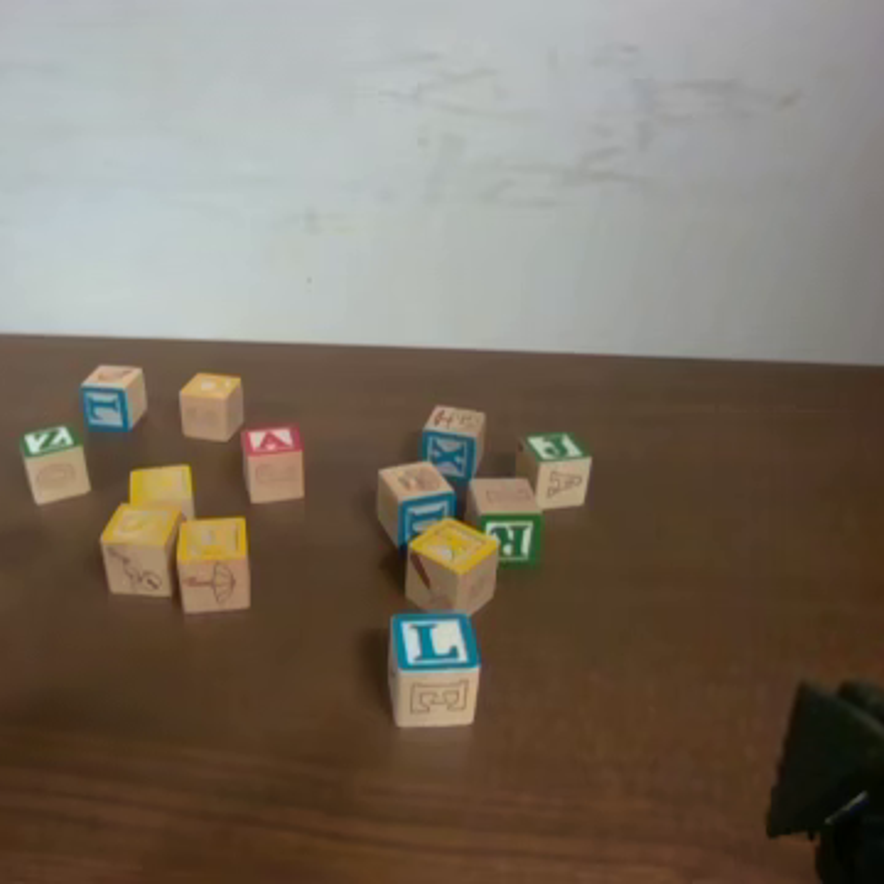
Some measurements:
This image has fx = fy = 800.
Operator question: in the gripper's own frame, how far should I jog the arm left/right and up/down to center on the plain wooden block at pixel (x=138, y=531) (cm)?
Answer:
left: 9.0 cm / down: 11.9 cm
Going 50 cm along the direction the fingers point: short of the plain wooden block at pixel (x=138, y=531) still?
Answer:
no
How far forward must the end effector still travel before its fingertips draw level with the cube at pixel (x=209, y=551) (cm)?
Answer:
23.0 cm
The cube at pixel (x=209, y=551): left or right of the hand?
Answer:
left
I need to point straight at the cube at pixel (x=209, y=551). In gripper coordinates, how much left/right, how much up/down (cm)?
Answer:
left: 5.6 cm / down: 12.1 cm
